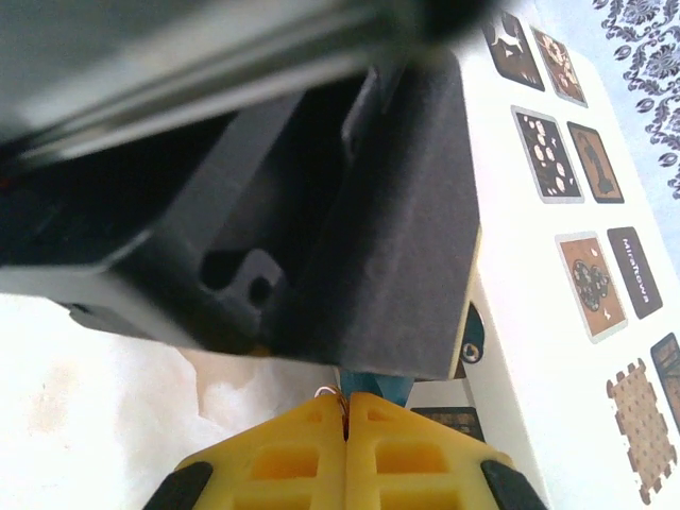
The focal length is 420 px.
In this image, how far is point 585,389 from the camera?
0.142 meters

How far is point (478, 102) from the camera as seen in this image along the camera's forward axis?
14.9 cm

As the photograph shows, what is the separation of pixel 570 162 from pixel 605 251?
0.136 feet

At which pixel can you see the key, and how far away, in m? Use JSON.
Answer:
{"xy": [341, 398], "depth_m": 0.088}

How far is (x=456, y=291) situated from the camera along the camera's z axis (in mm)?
71

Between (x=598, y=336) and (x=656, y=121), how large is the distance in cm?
38.0

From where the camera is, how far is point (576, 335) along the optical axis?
0.148 meters

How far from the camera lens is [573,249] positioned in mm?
163

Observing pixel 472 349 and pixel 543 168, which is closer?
pixel 472 349

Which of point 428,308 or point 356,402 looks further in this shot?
point 356,402

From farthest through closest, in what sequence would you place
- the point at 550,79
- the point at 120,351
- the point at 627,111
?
1. the point at 627,111
2. the point at 550,79
3. the point at 120,351

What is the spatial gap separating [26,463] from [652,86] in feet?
1.802

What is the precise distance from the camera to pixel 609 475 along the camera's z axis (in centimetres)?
13.6

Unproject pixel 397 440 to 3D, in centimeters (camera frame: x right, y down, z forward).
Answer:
(1.0, 3.1, 7.1)

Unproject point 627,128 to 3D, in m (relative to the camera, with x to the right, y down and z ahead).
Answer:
(0.302, -0.138, 0.434)

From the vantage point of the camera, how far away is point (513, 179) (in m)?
0.150

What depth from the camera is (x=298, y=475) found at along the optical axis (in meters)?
0.071

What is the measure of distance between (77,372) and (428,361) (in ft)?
0.407
